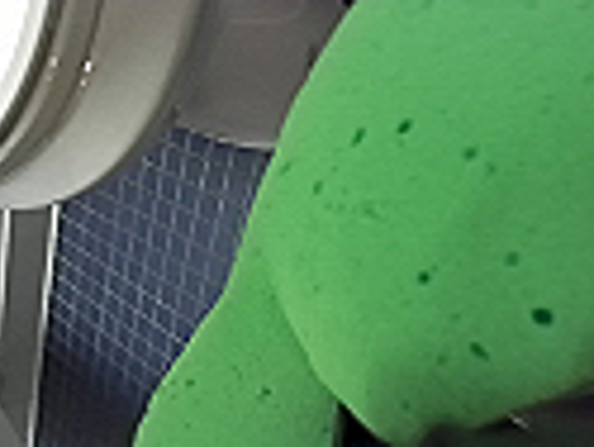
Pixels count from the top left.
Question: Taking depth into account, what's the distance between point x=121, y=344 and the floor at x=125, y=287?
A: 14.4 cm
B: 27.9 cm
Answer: A

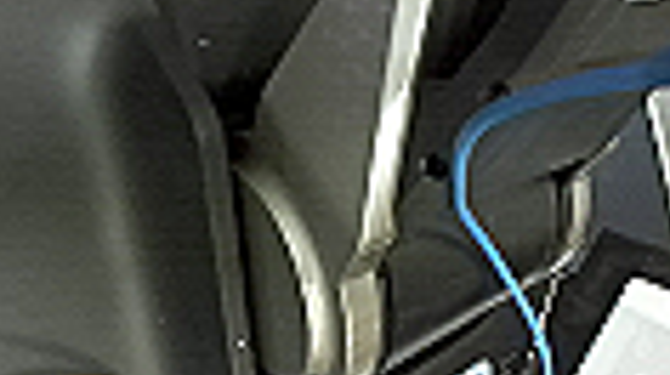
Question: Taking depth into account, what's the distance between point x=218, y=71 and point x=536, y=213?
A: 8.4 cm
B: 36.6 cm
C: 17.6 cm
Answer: C

